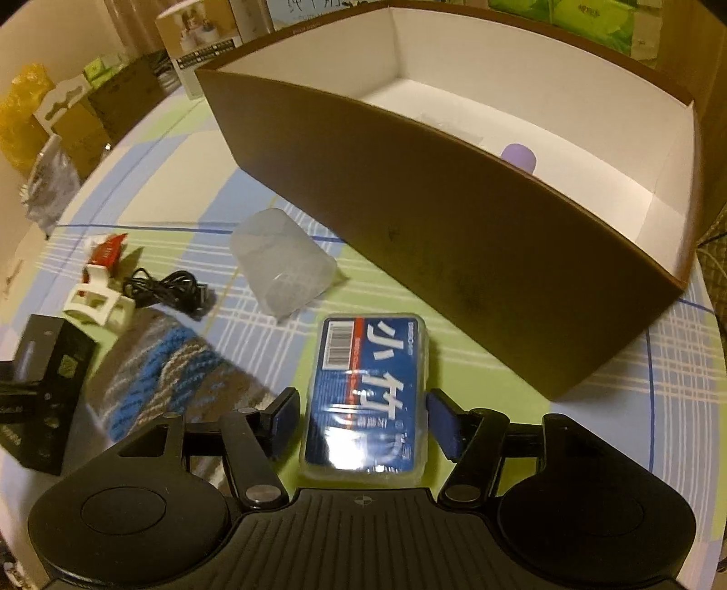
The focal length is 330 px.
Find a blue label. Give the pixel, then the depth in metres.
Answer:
[368, 390], 0.129 metres

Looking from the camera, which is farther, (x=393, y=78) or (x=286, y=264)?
(x=393, y=78)

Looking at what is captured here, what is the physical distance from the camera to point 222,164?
1.049ft

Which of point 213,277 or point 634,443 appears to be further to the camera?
point 213,277

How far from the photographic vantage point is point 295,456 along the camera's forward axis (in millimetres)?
166

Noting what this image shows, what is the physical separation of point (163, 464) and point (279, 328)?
0.154 m

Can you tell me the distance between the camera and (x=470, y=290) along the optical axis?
0.154 m

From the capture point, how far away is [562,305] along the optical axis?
10.8cm

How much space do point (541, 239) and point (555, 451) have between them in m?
0.065

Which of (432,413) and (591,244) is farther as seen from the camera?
(432,413)

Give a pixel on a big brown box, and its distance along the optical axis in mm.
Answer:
(454, 253), 143 mm

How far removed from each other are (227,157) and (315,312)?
0.776 feet

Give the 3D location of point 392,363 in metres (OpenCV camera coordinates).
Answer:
(0.012, 0.019, 0.133)

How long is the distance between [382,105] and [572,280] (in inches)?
12.75

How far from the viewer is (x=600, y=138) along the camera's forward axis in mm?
228

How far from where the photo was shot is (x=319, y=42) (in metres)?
0.261

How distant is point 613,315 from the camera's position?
8.9cm

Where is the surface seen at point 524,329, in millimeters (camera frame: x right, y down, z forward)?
(71, 6, 138)

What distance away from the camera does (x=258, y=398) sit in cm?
17.0

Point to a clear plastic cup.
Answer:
(284,272)
